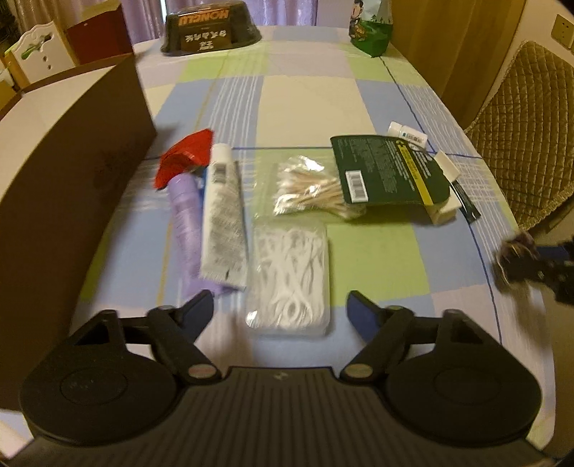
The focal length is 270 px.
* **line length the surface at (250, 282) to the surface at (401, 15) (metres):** 0.735
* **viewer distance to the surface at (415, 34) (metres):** 0.514
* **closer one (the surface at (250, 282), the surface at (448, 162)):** surface at (250, 282)
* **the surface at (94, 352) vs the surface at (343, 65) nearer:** surface at (94, 352)
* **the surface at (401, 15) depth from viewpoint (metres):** 0.474
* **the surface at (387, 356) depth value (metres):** 0.066
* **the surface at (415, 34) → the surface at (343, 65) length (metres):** 0.372
